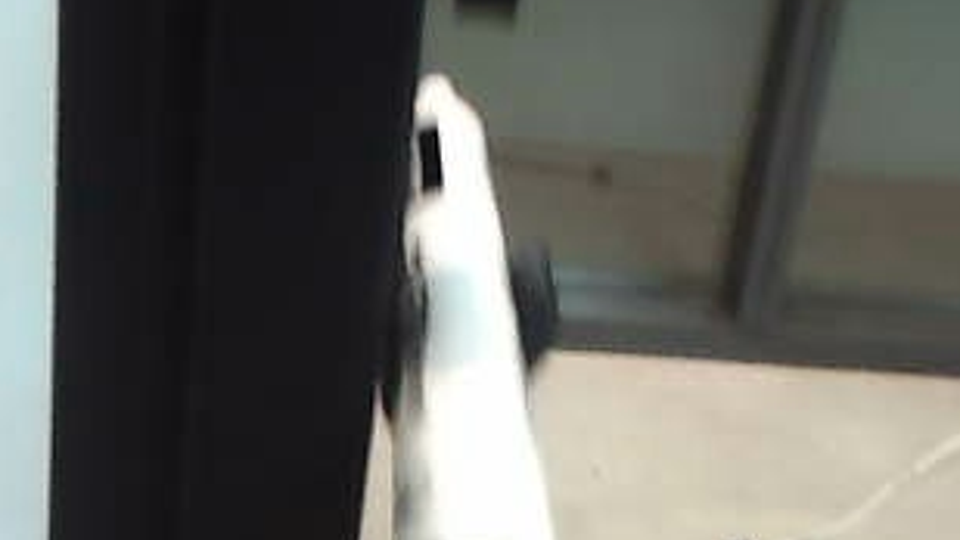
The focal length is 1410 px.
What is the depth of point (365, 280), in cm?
14.9
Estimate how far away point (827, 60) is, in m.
1.669
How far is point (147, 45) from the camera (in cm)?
14.2
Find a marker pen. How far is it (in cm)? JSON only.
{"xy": [467, 473], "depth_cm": 13.2}
